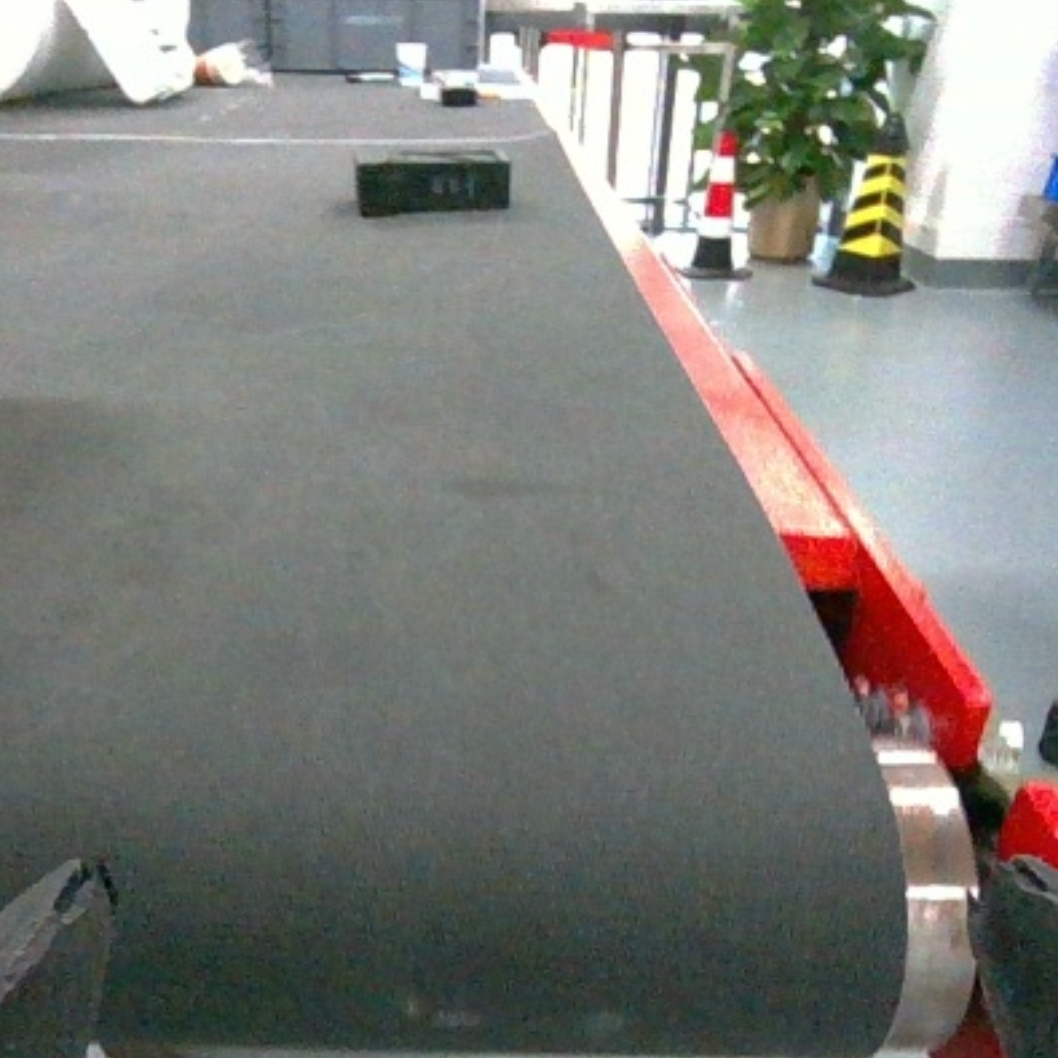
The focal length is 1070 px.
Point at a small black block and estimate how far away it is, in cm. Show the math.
Pixel: (435, 178)
Endpoints: (356, 187), (511, 178)
Size in pixels = sqrt((511 - 356)**2 + (187 - 178)**2) = 155 px
True size ~ 14.1 cm
Distance = focal length * true size / size in pixels = 1070 * 14.1 / 155 = 97.3 cm
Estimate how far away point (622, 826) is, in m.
0.27
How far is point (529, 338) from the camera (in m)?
0.61
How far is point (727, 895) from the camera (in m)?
0.26
